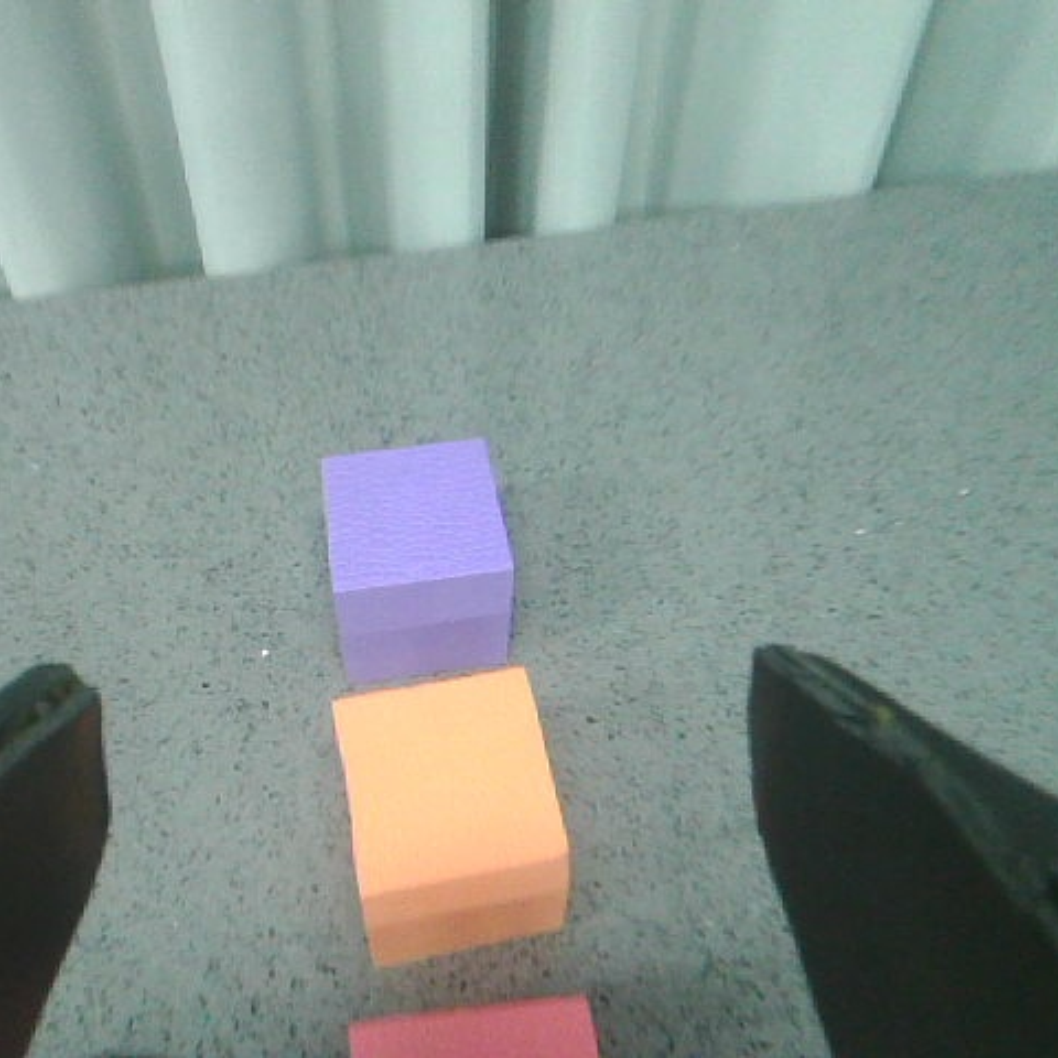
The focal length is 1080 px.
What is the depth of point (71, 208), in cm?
52.1
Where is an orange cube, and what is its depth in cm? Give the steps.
Pixel: (459, 843)
Endpoints: (429, 681), (477, 943)
Size in pixels = sqrt((477 - 429)**2 + (943 - 681)**2) = 266 px
Real size ~ 7.9 cm
Distance from the camera = focal length * real size / size in pixels = 1080 * 7.9 / 266 = 32.1 cm
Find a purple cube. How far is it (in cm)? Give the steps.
Pixel: (415, 530)
Endpoints: (330, 572), (510, 549)
Size in pixels = sqrt((510 - 330)**2 + (572 - 549)**2) = 181 px
Real size ~ 6.0 cm
Distance from the camera = focal length * real size / size in pixels = 1080 * 6.0 / 181 = 35.8 cm
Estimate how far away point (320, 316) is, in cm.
53.3
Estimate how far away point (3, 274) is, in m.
0.548
